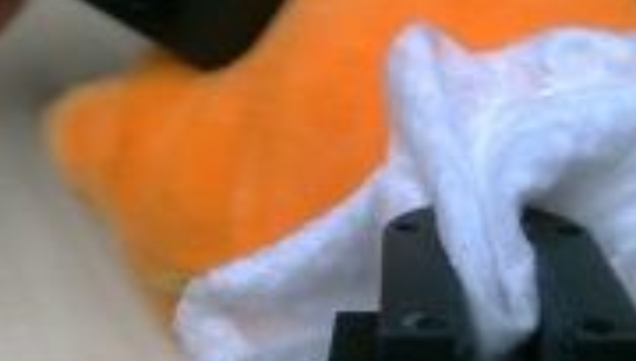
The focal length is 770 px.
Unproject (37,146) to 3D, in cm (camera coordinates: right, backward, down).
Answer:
(-8.5, -24.5, -1.0)

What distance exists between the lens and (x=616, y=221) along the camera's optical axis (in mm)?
95

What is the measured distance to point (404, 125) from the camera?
0.099 metres

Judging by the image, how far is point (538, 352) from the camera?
0.261 feet

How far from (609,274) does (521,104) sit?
0.025 meters

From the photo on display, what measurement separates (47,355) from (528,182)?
0.467ft

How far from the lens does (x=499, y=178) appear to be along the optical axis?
92 millimetres

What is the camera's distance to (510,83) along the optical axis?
0.098m

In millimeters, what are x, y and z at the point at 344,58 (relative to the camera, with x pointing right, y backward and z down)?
(4, -118, -18)

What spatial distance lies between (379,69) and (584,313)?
0.048 m

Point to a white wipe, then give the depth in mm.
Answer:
[538,168], 92 mm

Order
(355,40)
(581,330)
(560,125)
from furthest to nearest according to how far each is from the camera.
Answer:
(355,40)
(560,125)
(581,330)

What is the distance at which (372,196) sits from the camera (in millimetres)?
101

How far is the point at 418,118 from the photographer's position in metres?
0.097

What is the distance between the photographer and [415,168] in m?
0.098

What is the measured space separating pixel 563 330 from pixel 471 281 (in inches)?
0.60

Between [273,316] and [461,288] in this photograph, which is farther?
[273,316]
